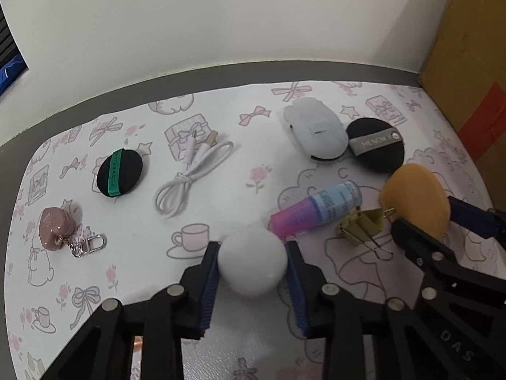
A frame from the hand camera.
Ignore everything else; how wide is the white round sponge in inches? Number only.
1.3
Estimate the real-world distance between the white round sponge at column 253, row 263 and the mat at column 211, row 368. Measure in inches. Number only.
2.8
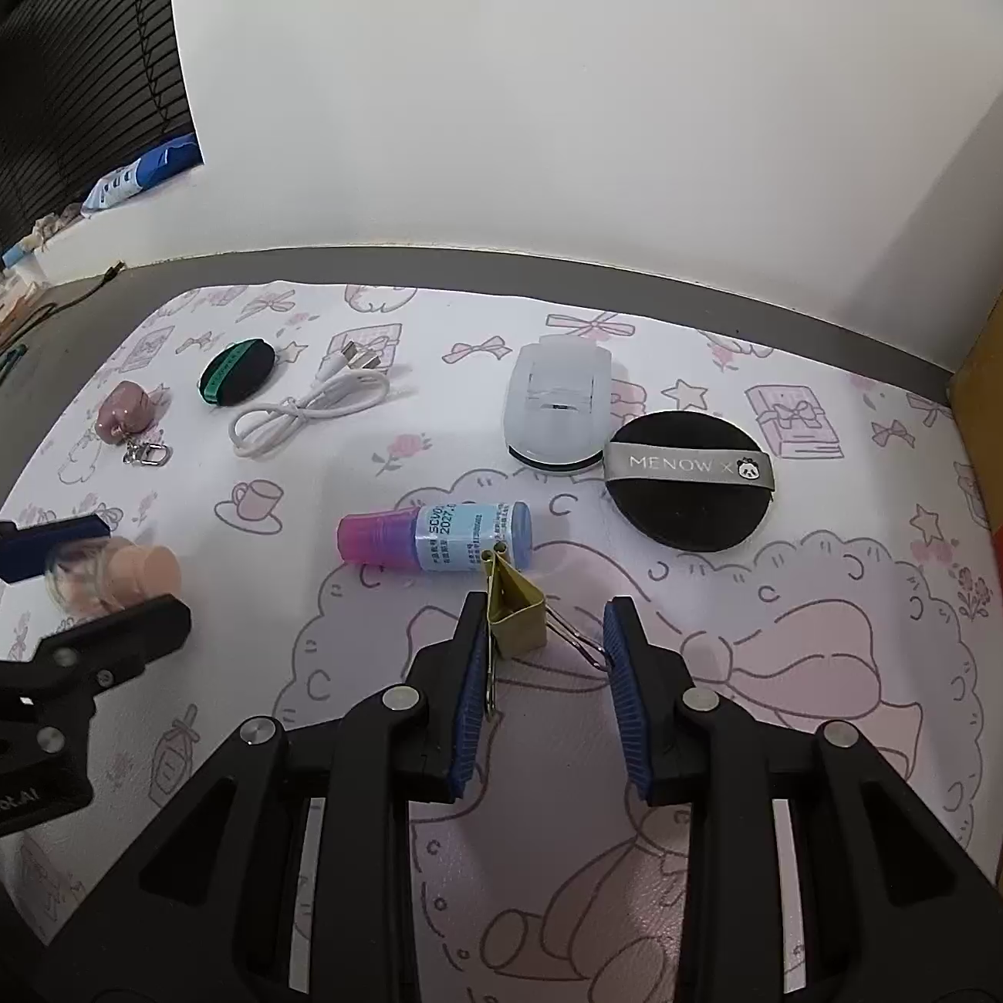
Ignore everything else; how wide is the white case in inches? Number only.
1.5
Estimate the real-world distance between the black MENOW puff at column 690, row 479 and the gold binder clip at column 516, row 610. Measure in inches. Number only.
2.6
